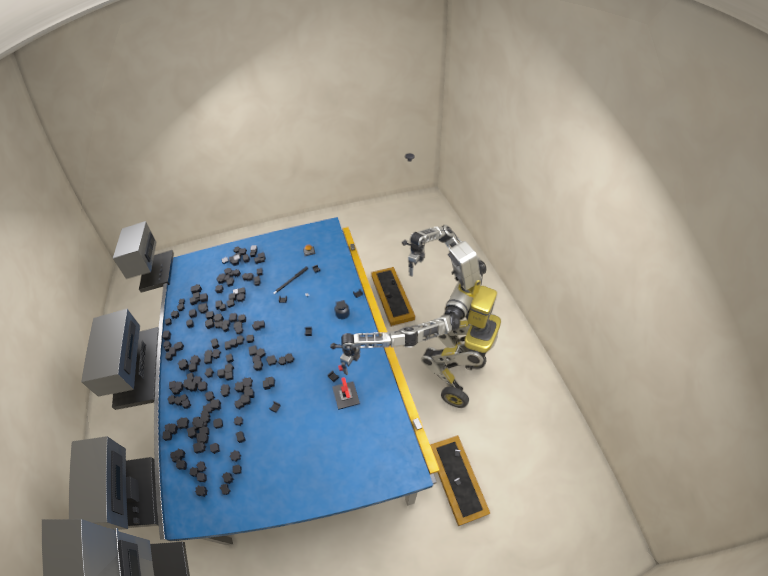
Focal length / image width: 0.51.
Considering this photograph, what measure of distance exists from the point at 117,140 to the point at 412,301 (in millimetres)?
3203

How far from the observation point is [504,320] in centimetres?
323.4

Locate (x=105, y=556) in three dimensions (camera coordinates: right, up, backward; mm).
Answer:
(-1005, -969, -912)

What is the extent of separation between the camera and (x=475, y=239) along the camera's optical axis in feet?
12.783

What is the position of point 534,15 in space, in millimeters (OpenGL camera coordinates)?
(975, 1766, -1966)

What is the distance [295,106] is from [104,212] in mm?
2339

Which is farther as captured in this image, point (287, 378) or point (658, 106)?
point (287, 378)

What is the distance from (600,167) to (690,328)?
40.29 inches

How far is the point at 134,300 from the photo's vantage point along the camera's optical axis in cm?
347.9

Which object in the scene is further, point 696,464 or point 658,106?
point 696,464

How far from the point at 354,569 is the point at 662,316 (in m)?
2.329

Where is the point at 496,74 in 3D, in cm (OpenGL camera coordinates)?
(87.8, 166.6, -264.4)

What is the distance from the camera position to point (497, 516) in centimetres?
218.0

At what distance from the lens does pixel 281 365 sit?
2.156m

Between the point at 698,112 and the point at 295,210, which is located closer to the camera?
the point at 698,112

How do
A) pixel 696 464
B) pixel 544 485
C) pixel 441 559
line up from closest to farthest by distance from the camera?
pixel 696 464
pixel 441 559
pixel 544 485

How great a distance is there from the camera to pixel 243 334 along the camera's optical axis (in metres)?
2.304

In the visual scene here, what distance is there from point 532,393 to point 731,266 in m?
1.830

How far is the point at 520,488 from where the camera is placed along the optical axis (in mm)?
2294

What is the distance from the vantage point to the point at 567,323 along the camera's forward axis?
2636mm

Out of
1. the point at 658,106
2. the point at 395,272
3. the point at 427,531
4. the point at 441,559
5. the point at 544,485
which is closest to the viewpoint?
the point at 658,106

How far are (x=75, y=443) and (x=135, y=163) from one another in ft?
9.099

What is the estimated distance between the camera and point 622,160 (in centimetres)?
174.2
